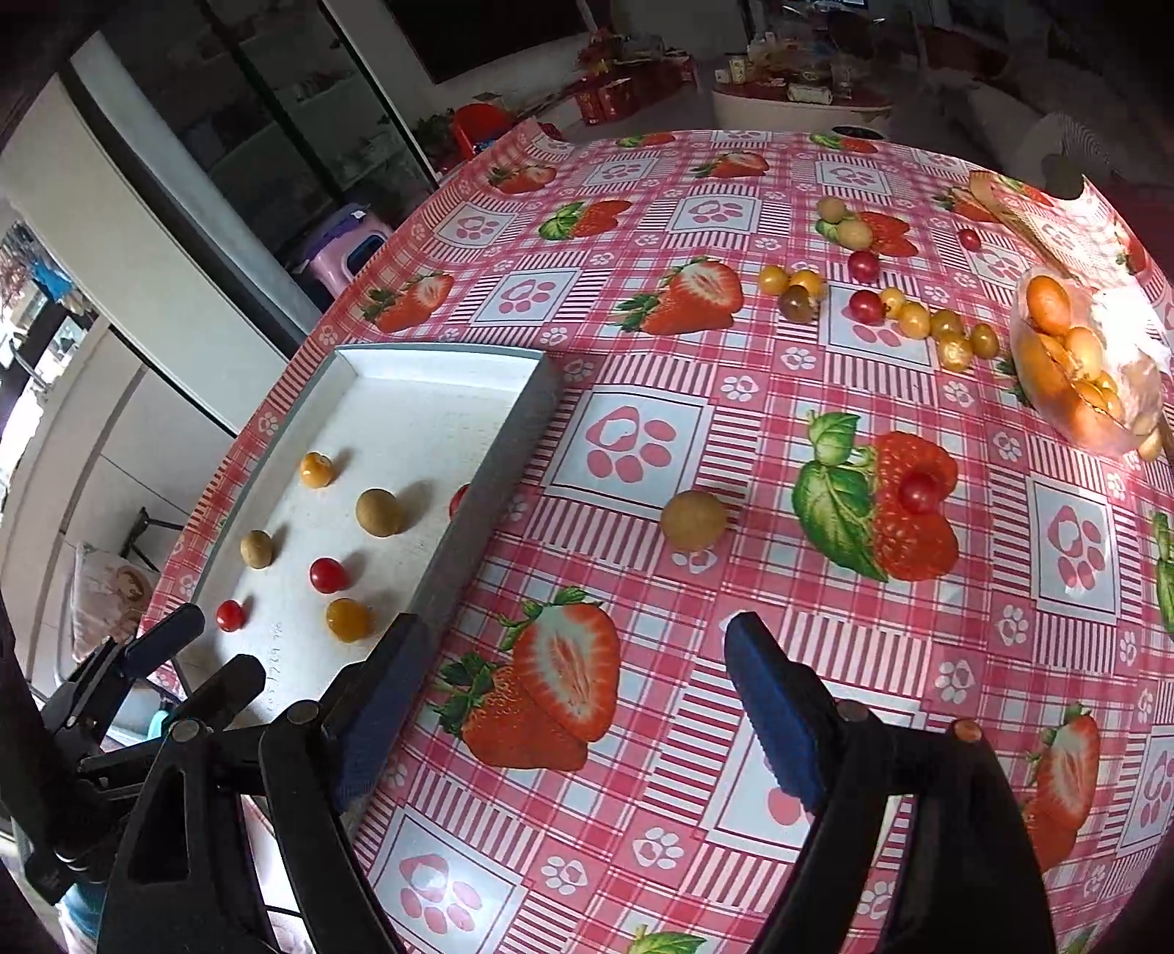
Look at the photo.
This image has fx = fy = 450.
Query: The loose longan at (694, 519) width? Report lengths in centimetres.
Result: roughly 2.6 cm
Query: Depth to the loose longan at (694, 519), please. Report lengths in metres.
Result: roughly 0.175 m
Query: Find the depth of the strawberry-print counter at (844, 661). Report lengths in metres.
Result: roughly 0.146 m
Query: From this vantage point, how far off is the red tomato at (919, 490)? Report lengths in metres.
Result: roughly 0.151 m
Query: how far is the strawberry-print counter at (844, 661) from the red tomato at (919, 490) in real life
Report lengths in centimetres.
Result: roughly 7.9 cm
